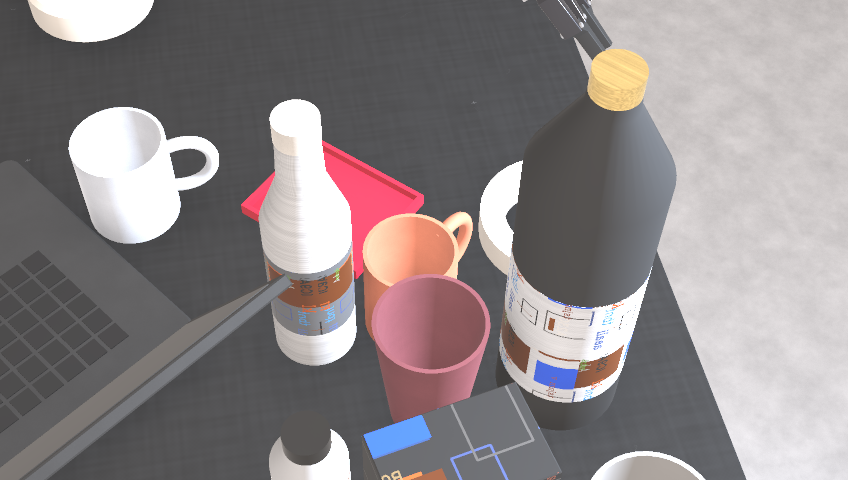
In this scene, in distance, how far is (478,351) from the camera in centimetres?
74.4

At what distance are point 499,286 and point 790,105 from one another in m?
1.602

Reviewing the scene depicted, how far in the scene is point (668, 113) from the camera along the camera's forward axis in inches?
91.19

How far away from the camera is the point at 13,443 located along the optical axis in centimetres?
80.8

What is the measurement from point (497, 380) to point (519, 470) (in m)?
0.203

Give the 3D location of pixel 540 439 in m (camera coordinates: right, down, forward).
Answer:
(0.065, 0.112, 0.663)

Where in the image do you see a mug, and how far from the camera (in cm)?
[141, 190], 88.4 cm

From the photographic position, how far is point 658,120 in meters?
2.304

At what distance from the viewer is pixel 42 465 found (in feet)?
1.994

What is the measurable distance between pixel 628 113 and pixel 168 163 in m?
0.413

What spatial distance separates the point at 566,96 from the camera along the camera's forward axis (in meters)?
1.034

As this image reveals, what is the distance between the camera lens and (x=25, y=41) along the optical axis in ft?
3.486

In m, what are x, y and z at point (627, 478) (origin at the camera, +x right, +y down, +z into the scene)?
(0.124, 0.146, 0.724)

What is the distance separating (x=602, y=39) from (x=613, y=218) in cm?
32.9

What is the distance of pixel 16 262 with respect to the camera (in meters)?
0.900

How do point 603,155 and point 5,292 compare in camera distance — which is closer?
point 603,155

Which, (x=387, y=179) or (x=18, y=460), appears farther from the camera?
(x=387, y=179)

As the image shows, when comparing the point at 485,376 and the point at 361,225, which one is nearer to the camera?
the point at 485,376
